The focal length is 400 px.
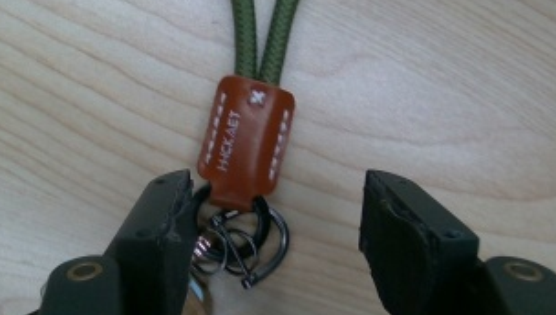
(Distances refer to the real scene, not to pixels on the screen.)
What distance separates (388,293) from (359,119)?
0.062 meters

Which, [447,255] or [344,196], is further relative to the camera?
[344,196]

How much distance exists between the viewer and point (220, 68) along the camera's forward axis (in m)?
0.128

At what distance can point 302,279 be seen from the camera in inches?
5.29

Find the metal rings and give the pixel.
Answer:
(247,238)

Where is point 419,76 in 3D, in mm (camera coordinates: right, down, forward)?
(45, -26, 134)

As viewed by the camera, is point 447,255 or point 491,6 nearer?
point 447,255

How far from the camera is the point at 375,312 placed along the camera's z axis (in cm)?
13.7

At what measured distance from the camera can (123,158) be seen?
12.7 centimetres

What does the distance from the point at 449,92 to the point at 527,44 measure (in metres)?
0.029

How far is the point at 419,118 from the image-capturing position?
13.4cm

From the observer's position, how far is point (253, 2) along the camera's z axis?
0.124m

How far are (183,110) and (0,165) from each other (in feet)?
0.209

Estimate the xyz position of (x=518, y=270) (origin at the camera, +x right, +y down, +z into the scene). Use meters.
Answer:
(0.040, 0.019, 0.069)

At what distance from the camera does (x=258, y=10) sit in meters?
0.128

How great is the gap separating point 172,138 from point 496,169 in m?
0.107

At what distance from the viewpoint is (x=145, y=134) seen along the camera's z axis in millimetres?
128
